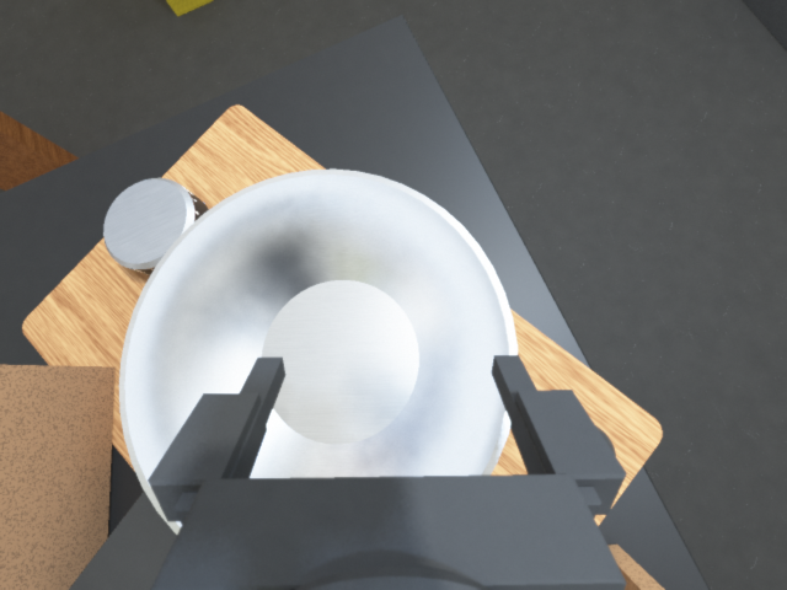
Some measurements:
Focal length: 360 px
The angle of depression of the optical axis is 76°.
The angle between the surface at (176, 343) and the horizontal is 57°.
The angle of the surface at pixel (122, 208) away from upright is 90°.
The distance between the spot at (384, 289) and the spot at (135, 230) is 21.8 centimeters.
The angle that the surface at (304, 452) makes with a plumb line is 54°.
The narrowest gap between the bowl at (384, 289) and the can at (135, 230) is 4.3 centimeters.
